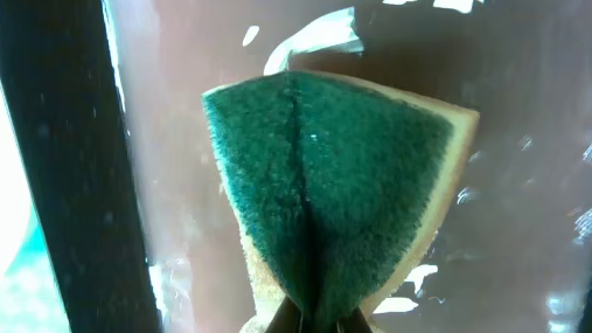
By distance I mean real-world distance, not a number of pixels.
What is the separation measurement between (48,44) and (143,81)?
1.21 inches

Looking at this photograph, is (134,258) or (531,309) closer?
(531,309)

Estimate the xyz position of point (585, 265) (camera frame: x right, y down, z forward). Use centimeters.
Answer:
(10.0, 3.4, 12.4)

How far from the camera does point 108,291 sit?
5.88 inches

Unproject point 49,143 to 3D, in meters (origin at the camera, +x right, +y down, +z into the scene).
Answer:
(-0.077, -0.007, 0.123)

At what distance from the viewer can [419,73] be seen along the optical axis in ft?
0.387

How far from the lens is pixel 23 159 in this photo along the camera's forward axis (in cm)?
11.6

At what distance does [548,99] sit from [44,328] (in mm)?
252

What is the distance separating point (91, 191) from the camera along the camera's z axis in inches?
5.45

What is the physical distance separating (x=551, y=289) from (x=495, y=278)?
1.9 centimetres

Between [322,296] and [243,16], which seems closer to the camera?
[322,296]

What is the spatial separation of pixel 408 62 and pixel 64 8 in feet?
0.358

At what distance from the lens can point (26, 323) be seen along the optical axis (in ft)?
0.677

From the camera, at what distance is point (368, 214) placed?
7.9cm

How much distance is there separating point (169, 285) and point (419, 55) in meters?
0.141

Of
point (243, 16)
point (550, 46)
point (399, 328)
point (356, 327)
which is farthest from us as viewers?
point (399, 328)

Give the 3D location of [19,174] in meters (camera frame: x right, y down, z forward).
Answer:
(-0.120, 0.004, 0.171)

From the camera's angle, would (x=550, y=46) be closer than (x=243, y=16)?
Yes

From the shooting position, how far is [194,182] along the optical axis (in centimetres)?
15.2

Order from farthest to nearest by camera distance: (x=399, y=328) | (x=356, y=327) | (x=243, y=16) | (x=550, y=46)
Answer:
1. (x=399, y=328)
2. (x=243, y=16)
3. (x=550, y=46)
4. (x=356, y=327)

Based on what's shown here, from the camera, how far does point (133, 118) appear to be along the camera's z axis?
148 millimetres

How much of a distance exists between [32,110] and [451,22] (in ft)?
0.420

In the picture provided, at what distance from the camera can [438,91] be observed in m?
0.118
